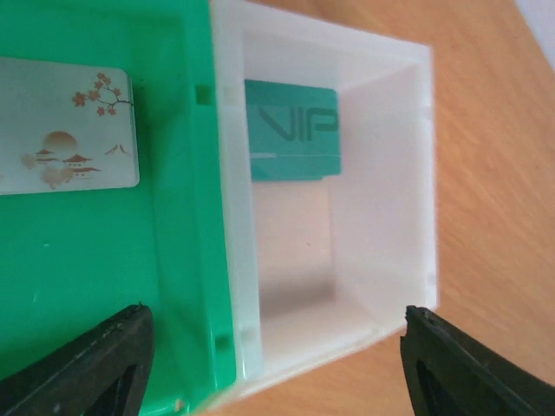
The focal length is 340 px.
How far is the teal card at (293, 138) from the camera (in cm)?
19.9
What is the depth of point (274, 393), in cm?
22.8
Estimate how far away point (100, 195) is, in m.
0.168
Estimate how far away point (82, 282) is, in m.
0.167
